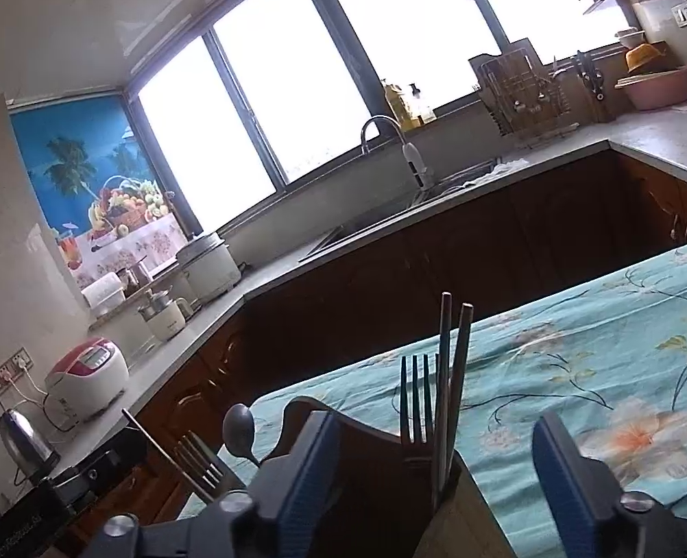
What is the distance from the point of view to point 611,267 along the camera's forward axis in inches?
45.44

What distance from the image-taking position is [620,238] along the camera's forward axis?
3.633 ft

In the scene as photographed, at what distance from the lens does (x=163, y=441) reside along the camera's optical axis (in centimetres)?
110.9

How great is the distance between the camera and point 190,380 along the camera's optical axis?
1293mm

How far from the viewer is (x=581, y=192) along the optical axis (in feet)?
3.62

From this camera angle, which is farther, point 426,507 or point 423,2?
point 423,2

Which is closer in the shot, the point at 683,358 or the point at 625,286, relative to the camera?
the point at 683,358

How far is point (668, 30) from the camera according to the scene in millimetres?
1095

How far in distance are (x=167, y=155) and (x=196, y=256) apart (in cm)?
85.9

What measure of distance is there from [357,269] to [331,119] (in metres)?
0.97

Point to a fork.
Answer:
(416,399)

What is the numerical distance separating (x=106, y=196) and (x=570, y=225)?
85.18 inches

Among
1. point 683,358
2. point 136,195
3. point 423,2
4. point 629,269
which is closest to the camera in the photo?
point 683,358

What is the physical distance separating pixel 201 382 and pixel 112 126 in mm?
1732

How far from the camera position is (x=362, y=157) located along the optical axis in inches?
73.69

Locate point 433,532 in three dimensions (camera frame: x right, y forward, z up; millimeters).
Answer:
(32, 145, -102)

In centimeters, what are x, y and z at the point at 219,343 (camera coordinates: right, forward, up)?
(-45.2, 146.0, -21.9)

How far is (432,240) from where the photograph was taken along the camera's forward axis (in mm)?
1318
